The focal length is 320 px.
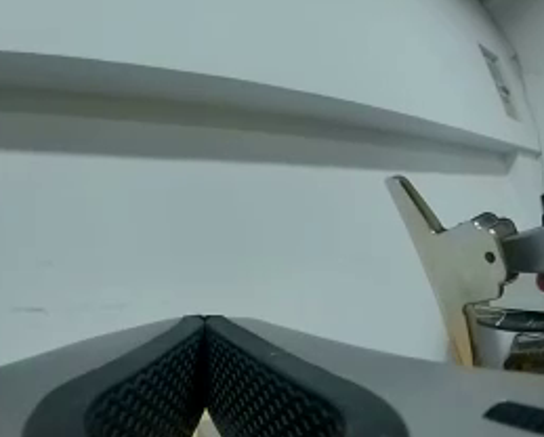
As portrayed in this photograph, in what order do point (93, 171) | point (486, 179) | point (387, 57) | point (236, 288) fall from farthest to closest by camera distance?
point (486, 179), point (387, 57), point (236, 288), point (93, 171)

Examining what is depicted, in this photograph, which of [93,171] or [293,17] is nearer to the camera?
[93,171]

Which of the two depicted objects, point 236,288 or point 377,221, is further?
point 377,221

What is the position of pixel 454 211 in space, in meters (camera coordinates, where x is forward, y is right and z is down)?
(1.490, 0.878, -0.012)

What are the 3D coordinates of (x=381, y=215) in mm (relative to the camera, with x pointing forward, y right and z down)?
(1165, 395, -5)

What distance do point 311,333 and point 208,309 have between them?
326mm

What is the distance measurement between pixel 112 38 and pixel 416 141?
51.83 inches

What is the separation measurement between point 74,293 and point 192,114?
53.7 cm

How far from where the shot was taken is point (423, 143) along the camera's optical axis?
1431 millimetres

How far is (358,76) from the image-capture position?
3.204 ft

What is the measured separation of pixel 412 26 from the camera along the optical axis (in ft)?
4.359

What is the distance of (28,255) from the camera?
0.547 meters

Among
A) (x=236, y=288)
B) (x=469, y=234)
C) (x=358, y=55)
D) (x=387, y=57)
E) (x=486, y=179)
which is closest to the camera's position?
(x=469, y=234)

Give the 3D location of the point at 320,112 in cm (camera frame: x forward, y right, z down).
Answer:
(97.3, 16.0, -32.9)

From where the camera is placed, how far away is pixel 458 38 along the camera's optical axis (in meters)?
1.679

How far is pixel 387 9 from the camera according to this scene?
4.037 ft

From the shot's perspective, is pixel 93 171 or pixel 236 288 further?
pixel 236 288

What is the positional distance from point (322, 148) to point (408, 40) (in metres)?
0.732

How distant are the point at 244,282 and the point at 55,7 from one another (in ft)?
2.630

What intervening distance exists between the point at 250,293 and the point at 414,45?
1.274 metres

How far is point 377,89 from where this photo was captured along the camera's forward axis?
1.021m

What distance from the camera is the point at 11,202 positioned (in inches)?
21.04

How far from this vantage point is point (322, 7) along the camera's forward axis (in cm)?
96.0
